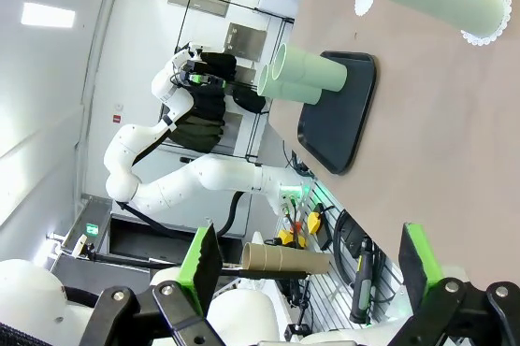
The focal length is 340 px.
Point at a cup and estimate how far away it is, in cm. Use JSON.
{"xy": [297, 66], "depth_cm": 72.0}
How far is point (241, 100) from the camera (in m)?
4.337
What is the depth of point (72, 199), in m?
4.061
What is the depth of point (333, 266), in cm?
95.1
